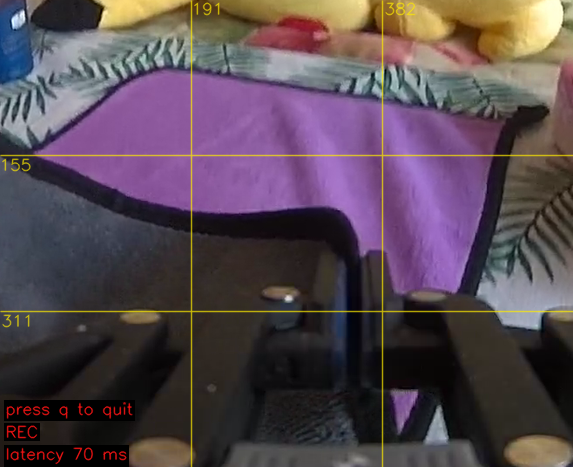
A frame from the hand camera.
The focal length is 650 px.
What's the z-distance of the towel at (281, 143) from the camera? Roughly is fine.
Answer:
380mm.
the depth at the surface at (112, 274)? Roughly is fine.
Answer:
188mm.
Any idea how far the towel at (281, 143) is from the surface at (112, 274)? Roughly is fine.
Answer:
209mm.
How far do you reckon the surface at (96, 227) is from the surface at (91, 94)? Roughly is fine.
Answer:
301mm.
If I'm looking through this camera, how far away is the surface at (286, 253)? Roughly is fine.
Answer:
166mm.
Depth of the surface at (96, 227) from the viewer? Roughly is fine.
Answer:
193mm.
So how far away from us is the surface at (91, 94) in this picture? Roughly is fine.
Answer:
463mm.
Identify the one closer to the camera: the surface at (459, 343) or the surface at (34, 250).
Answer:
The surface at (459, 343).
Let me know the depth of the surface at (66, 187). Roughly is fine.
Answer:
199mm.
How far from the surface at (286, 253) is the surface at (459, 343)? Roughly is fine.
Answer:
88mm.
